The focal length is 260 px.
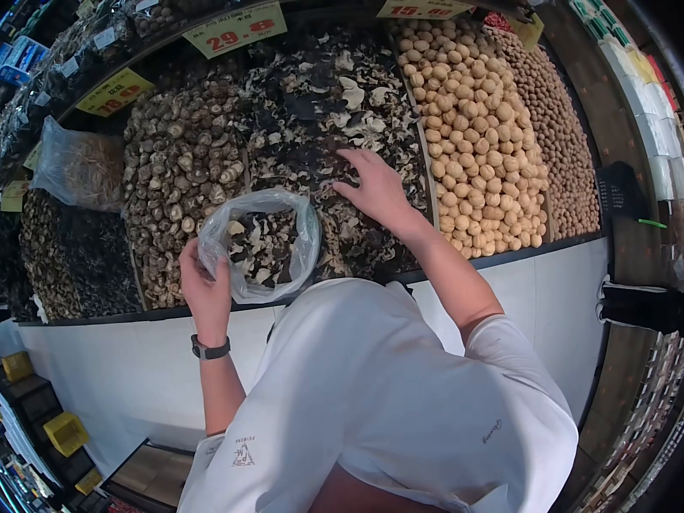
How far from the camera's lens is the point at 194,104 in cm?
47.3

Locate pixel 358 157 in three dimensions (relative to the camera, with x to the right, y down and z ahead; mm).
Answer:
(28, -162, 412)

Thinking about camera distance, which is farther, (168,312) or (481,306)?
(168,312)

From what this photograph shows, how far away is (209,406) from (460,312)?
1.468 ft

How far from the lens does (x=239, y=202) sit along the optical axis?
0.400m

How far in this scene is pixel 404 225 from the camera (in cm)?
40.0

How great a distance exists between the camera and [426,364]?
0.246m

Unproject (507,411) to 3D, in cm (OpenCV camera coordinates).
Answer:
(15.0, 13.5, 16.7)

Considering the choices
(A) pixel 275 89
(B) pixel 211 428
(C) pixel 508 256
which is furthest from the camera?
(C) pixel 508 256

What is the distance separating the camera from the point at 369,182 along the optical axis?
1.331 ft

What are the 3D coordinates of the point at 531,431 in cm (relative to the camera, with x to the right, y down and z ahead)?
(16.5, 14.5, 14.0)

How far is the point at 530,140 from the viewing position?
473mm

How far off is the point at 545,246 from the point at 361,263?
58.9cm

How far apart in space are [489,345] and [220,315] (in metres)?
0.375

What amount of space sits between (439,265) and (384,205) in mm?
128

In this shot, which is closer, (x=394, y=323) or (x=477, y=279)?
(x=394, y=323)

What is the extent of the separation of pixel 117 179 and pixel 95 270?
0.303 m

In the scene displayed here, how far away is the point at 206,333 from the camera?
0.344 metres

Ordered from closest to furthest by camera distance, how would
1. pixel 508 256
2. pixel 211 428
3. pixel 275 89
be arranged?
pixel 211 428 < pixel 275 89 < pixel 508 256

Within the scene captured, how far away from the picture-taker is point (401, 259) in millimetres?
624

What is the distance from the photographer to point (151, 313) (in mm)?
635

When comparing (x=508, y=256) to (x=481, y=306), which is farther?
(x=508, y=256)

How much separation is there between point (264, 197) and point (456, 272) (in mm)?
332
